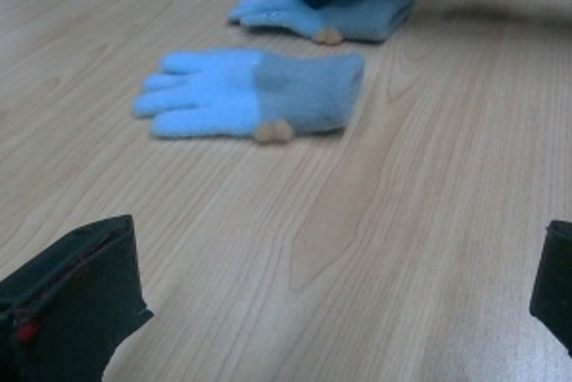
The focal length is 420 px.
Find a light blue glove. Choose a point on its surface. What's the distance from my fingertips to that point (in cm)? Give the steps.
Where the fingertips would meet: pixel (333, 248), depth ≈ 11.4 cm
Light blue glove: pixel (367, 14), depth ≈ 27.2 cm
Ahead = object depth - fingertip depth = 27.2 - 11.4 = 15.8 cm
Right of the fingertips ≈ 3.6 cm
Down from the fingertips ≈ -14.3 cm
Total distance = √(ahead² + right² + down²) = √(15.8² + 3.6² + (-14.3)²) = 21.6 cm
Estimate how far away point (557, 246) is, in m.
0.08
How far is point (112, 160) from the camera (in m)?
0.21
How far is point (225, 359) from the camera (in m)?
0.13
